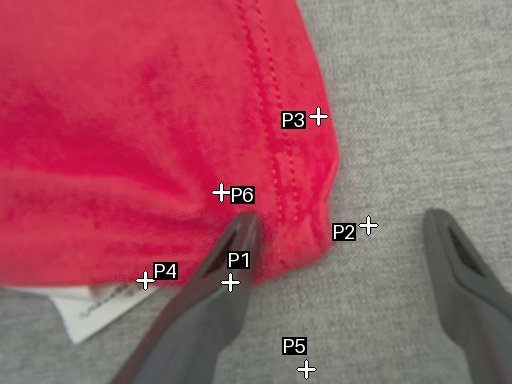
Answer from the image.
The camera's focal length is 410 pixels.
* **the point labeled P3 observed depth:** 4.1 in
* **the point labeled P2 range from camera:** 3.8 in
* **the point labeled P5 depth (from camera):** 3.6 in
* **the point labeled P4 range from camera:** 4.0 in
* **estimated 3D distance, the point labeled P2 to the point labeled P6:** 1.4 in
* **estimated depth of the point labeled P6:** 4.0 in
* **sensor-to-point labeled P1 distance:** 3.3 in
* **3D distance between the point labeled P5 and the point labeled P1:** 1.1 in
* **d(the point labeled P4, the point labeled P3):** 2.3 in
